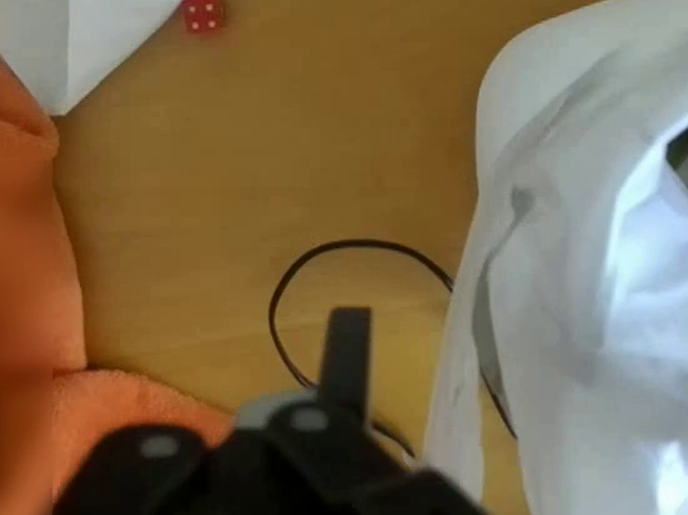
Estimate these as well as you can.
Question: how far the point at x=279, y=69 from the point at x=663, y=127
In centimeters, please. Return JSON.
Answer: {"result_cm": 29.0}

Question: Estimate how far from the lens the red die is. In centimeters, please. Return JSON.
Answer: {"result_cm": 39.9}

